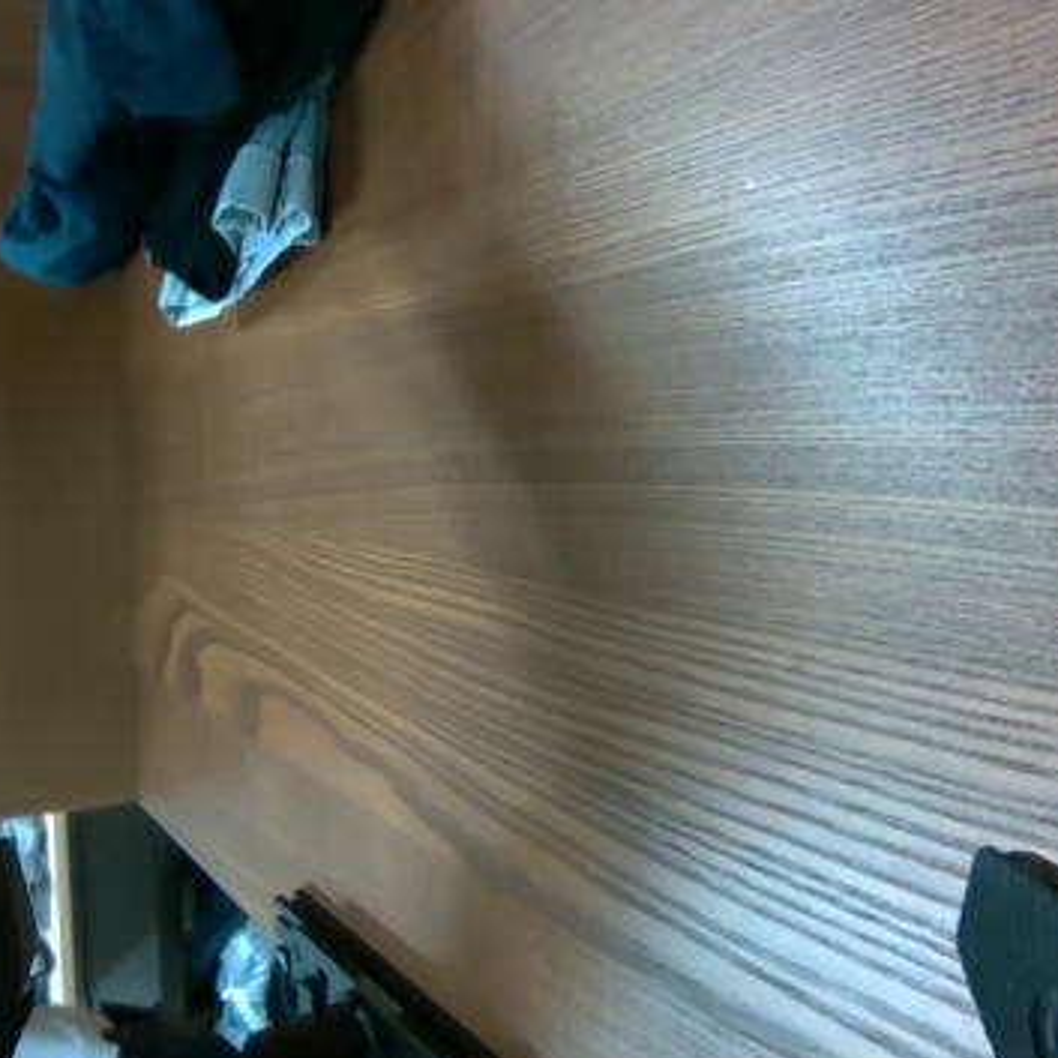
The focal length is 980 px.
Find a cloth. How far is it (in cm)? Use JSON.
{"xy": [265, 223], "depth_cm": 51.3}
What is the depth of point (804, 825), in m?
0.303
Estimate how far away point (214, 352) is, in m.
0.705
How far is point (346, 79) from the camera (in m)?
0.519
